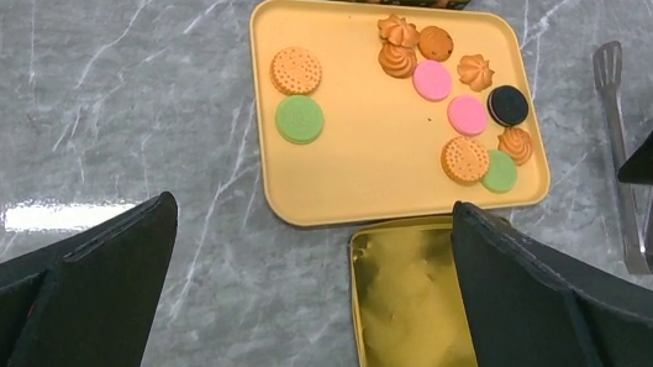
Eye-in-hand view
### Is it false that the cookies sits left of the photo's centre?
Yes

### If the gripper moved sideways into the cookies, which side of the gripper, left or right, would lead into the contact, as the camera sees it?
Right

